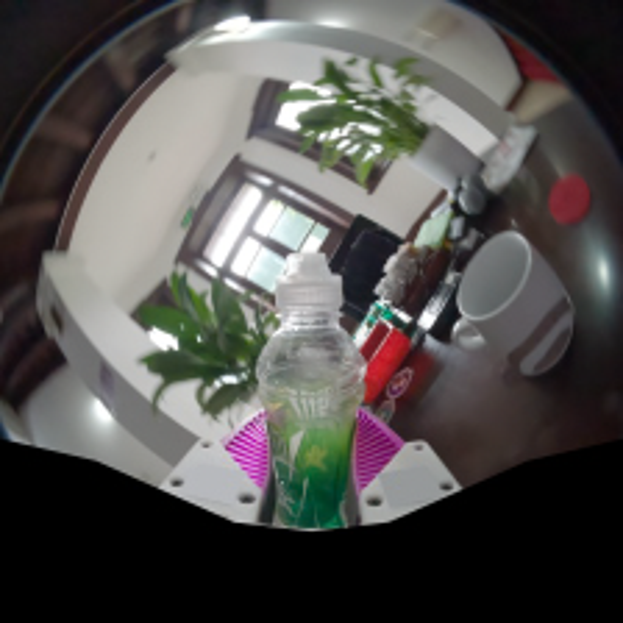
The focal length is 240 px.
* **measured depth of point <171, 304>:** 11.2 ft
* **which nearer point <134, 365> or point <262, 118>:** Point <134, 365>
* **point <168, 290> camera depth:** 11.1 ft
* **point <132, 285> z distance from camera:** 9.4 ft
